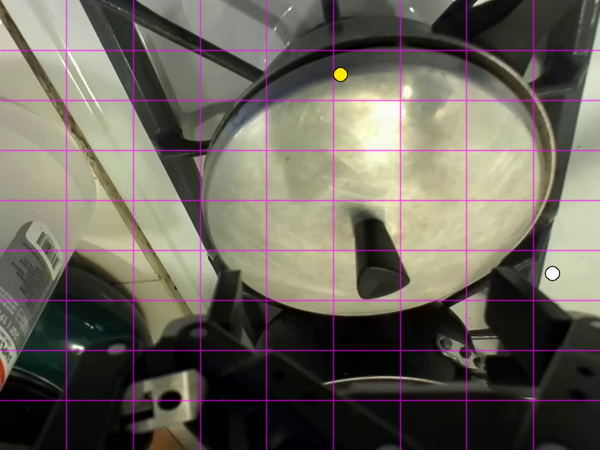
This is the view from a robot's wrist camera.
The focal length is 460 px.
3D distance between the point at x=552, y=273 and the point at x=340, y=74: 12 inches
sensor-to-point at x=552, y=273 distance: 15 inches
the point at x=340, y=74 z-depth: 7 inches
